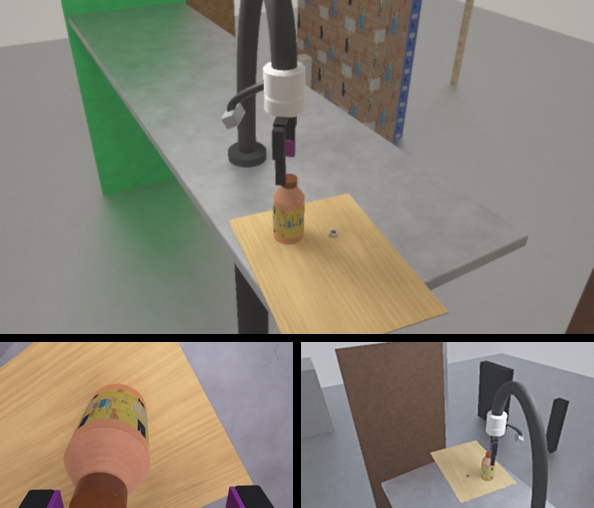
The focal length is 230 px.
Compute the depth of pixel (93, 455) in camera coordinates. Report lengths in mm.
133 mm or so.

Compute the depth of pixel (273, 378) in camera coordinates. Report lengths in mm.
223 mm or so.

Compute the depth of the bottle located at (109, 449) in camera coordinates. Report lengths in mm.
135 mm or so.

Compute the depth of pixel (80, 390) in camera coordinates. Report lengths in mm.
221 mm or so.

Compute the depth of pixel (26, 453) in camera coordinates. Report lengths in mm.
253 mm or so.

Compute the depth of pixel (290, 393) in camera coordinates. Report lengths in mm.
230 mm or so.

Pixel (215, 504) and pixel (205, 411): which is further from the camera?
It would be pixel (215, 504).

